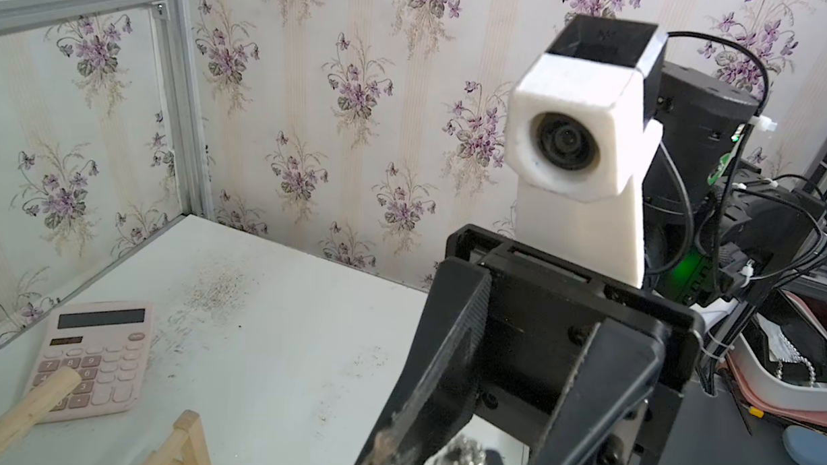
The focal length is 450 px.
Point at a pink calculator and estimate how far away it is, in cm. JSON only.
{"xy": [98, 336], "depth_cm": 60.6}
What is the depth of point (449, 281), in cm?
16.6
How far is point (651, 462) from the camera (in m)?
0.17
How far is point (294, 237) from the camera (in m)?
0.94
